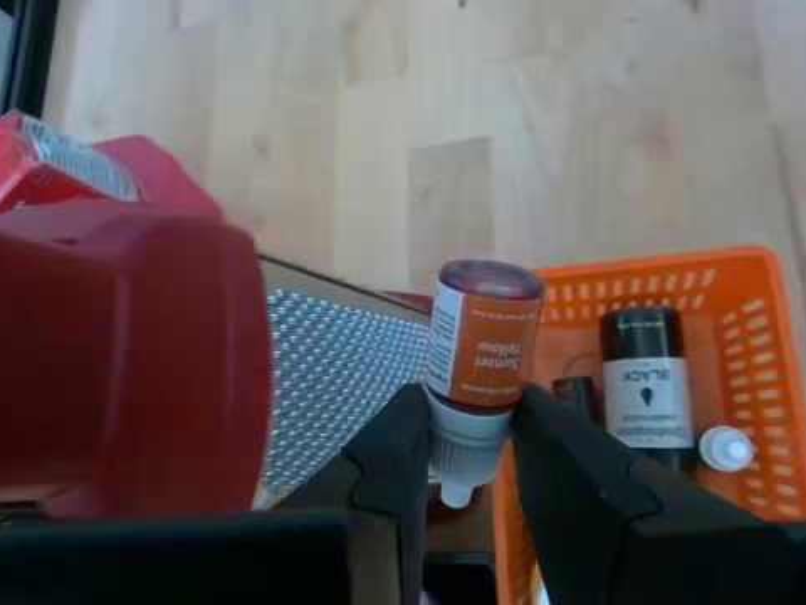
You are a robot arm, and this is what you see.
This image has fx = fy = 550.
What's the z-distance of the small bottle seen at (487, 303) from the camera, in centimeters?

8.8 cm

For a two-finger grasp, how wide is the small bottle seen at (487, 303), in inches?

0.7 in

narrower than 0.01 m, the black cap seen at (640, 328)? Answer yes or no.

no

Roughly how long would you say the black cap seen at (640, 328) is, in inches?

1.3 in

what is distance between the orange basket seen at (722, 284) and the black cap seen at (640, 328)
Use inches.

1.5 in

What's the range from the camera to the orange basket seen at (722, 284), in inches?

8.8 in

